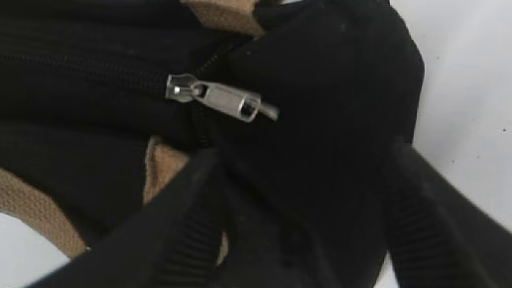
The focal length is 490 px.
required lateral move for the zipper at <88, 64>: left
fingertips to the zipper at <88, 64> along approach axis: 5.4 centimeters
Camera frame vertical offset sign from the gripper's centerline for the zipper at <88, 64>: up
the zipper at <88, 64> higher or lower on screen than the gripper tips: higher
